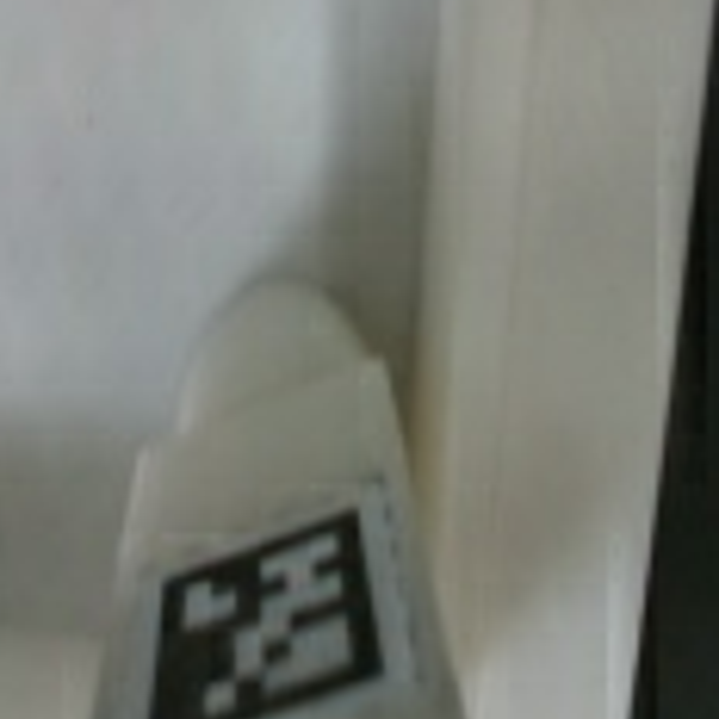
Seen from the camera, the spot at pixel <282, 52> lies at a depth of 137 mm.
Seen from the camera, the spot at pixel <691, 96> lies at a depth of 118 mm.
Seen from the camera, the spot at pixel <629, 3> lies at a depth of 116 mm.
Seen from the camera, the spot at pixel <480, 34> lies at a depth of 115 mm.
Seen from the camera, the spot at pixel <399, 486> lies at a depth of 101 mm.
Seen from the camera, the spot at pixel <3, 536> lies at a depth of 143 mm.
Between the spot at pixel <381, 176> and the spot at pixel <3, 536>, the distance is 64 mm.
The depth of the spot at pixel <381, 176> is 141 mm.
